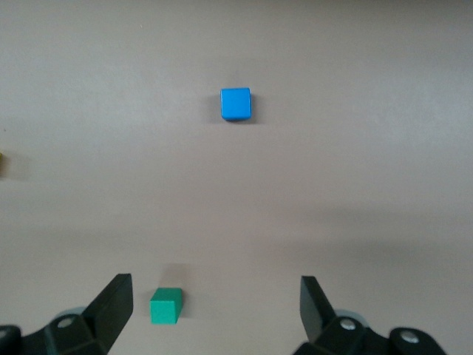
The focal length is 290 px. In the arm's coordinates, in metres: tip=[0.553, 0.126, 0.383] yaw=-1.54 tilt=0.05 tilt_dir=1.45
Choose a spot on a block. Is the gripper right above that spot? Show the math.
Block: at (166, 299)
Where the gripper would land: (239, 187)
Gap right in the image ≈ -0.144 m
Gap up in the image ≈ -0.215 m
Image right, in the arm's axes = (cos(yaw), sin(yaw)) = (cos(-1.54), sin(-1.54)) = (0.031, -1.000)
Image up, in the arm's axes = (-sin(yaw), cos(yaw)) = (1.000, 0.031)
Move = gap right × image right + gap up × image up = -0.144 × (0.031, -1.000) + (-0.215) × (1.000, 0.031) = (-0.219, 0.137) m
Target = tip + move = (0.553, 0.126) + (-0.219, 0.137) = (0.334, 0.263) m
Distance to move = √((-0.219)² + 0.137²) = 0.258 m
Lined up (within 0.02 m)? 0.258 ≥ 0.02, so no
